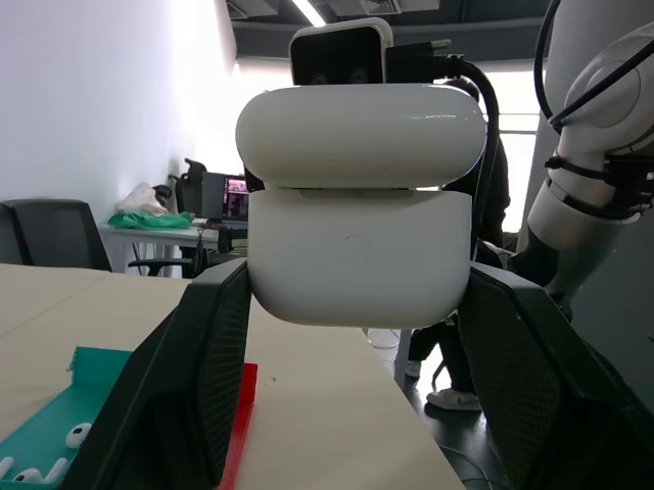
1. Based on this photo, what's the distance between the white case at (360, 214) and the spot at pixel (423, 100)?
Around 0.026 m, point to point.
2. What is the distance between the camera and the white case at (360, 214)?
Somewhere near 0.088 m.
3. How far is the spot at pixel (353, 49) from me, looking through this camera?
It's roughly 0.167 m from the lens.
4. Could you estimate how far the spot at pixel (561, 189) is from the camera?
Looks like 0.296 m.
